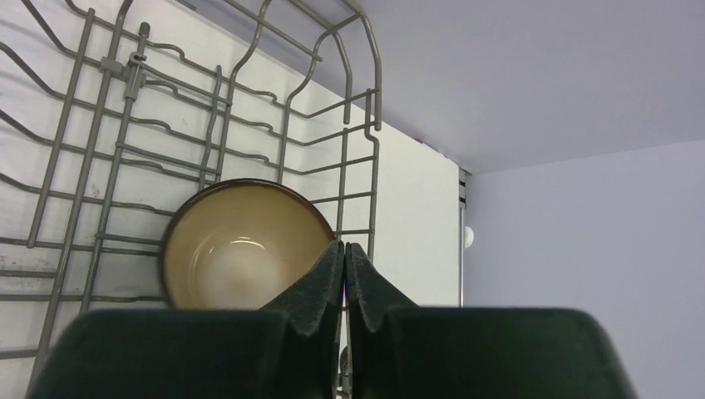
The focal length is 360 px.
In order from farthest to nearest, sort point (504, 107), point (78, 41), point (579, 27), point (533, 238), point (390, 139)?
point (533, 238)
point (390, 139)
point (504, 107)
point (579, 27)
point (78, 41)

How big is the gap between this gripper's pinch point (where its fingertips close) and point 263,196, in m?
0.116

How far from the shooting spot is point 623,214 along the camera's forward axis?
19.28 inches

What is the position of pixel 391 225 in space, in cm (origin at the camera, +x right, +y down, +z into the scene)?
(5.1, 3.3, 44.3)

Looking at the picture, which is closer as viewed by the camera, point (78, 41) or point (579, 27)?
point (78, 41)

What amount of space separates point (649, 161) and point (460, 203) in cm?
26.1

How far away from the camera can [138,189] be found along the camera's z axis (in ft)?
0.787

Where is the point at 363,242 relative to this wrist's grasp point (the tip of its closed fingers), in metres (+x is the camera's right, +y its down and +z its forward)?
(0.018, 0.030, 0.251)

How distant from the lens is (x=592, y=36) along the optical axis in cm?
29.1

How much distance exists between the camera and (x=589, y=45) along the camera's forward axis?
30.1 centimetres

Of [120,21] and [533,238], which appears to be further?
[533,238]

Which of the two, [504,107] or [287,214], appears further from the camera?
[504,107]

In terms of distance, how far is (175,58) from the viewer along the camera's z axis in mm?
264

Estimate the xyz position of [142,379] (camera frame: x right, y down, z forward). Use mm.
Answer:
(-22, 20, 39)

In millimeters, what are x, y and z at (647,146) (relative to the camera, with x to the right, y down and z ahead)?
(402, -71, 481)

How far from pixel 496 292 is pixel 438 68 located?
0.393 metres

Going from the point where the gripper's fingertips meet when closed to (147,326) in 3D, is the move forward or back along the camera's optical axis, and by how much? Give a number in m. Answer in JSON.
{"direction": "back", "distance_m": 0.109}

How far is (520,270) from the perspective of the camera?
22.34 inches

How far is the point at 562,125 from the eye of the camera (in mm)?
442

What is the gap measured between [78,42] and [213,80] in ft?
0.289

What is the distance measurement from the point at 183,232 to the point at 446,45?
10.36 inches

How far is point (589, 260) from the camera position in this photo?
0.506 m

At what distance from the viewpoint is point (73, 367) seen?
0.032 metres

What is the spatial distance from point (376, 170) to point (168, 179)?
0.151 m

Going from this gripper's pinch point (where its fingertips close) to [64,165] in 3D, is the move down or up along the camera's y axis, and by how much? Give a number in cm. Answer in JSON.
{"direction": "up", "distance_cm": 3.8}

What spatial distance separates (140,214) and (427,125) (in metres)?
0.357

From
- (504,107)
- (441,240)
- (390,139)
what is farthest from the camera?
(441,240)
